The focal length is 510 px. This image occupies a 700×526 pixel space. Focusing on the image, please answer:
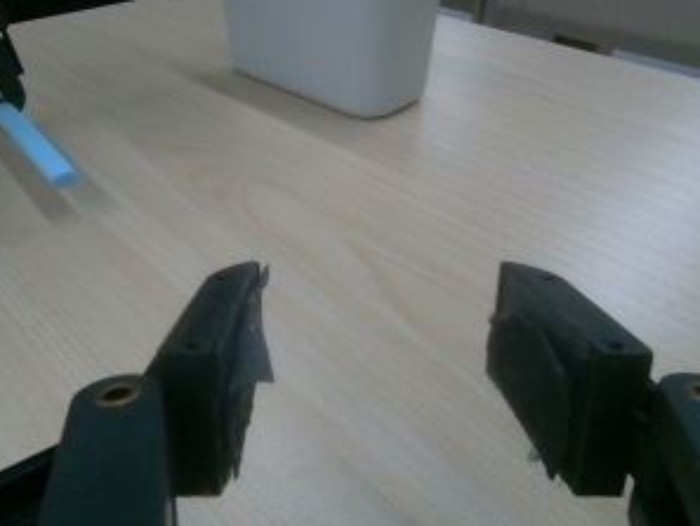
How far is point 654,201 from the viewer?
0.852ft

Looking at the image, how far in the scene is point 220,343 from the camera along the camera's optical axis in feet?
0.232

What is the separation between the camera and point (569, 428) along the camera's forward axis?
0.248ft

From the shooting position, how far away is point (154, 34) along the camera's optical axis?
42.8 cm

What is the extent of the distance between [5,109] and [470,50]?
33.9cm

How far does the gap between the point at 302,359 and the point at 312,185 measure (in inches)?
4.40

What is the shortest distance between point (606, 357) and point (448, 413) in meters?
0.098

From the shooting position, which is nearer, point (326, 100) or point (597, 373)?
point (597, 373)

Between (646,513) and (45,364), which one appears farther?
(45,364)

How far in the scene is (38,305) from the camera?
189mm

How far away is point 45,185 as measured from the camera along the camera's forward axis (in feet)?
0.822

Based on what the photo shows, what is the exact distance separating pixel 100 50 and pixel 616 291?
0.398 metres

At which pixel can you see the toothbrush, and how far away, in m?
(36, 149), 0.239 m

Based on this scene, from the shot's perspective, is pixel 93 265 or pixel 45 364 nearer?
pixel 45 364

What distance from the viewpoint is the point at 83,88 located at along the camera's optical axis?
340 millimetres

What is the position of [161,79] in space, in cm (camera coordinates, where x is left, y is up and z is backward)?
(13.4, 13.0, -35.7)

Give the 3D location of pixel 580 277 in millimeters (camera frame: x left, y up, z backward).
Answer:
(-95, -6, -214)

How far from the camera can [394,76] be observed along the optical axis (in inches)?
12.06
